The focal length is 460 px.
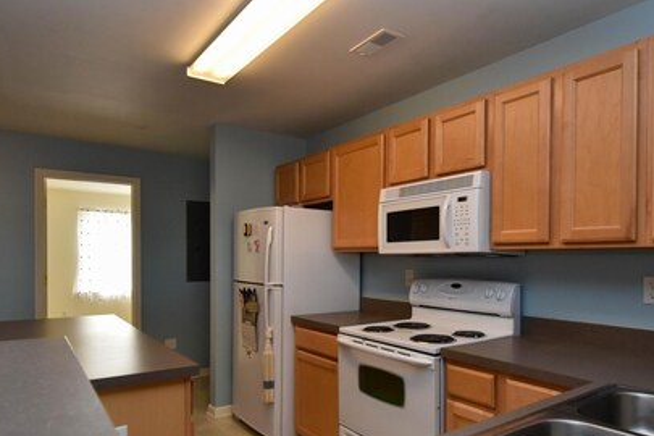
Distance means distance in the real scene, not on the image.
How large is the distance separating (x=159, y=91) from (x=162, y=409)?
7.30 ft

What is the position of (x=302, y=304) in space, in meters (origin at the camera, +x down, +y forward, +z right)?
(0.61, 3.12, -0.16)

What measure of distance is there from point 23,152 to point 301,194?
259cm

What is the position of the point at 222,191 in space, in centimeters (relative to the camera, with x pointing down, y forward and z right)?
(-19, 370, -82)

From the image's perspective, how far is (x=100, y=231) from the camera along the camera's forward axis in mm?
6429

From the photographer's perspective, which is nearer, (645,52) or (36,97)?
(645,52)

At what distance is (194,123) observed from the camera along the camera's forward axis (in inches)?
150

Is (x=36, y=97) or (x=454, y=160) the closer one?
(x=454, y=160)

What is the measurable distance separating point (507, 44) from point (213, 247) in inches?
97.5

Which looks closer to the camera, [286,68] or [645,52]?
[645,52]

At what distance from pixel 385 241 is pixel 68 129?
3050 millimetres

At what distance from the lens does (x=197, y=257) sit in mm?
4988

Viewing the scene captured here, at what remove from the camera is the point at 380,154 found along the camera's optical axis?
2.83 meters

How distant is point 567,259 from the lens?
214 cm

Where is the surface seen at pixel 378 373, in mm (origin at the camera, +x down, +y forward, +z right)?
(771, 2162, 257)

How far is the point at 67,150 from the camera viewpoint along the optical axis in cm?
439

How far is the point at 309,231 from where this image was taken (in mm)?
3205

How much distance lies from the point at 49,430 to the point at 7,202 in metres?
4.35

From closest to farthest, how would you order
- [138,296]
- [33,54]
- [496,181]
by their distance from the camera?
[496,181], [33,54], [138,296]

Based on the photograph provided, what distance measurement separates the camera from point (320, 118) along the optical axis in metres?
3.62

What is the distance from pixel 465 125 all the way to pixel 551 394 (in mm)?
1351

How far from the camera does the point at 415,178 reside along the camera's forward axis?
8.43 feet

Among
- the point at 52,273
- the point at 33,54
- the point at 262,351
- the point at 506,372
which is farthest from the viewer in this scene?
the point at 52,273
